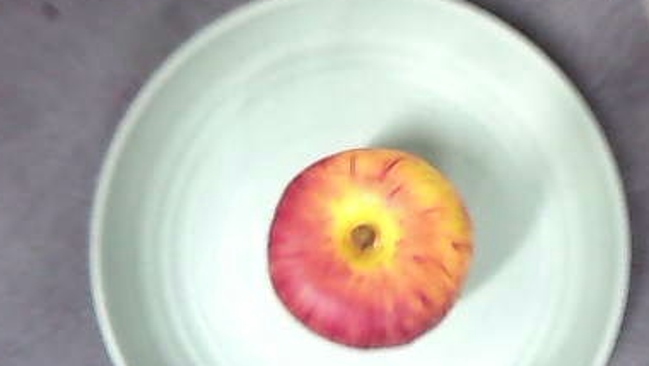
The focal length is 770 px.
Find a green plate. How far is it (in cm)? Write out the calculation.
Location: (530, 342)
Edge pixels: (91, 242), (629, 260)
Size in pixels = sqrt((629 - 91)**2 + (260 - 242)**2) = 538 px
Real size ~ 20.0 cm
Distance = focal length * real size / size in pixels = 770 * 20.0 / 538 = 28.6 cm
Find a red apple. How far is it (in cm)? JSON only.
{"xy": [371, 247], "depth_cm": 24.1}
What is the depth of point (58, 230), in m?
0.314
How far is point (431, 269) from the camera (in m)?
0.241
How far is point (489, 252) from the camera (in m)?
0.306
